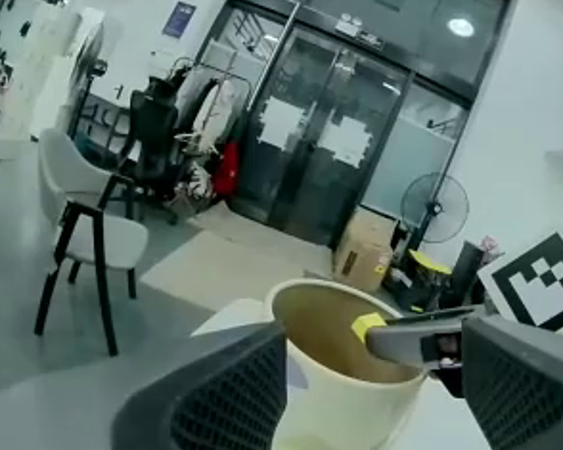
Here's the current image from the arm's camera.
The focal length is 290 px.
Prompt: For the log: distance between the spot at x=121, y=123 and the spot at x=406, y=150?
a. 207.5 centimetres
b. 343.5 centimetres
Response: b.

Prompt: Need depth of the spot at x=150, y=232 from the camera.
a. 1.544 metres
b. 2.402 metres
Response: b.

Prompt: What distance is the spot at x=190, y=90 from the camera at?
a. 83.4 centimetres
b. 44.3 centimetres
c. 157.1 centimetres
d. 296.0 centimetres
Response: d.

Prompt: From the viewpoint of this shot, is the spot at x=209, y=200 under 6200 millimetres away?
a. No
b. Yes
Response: b.

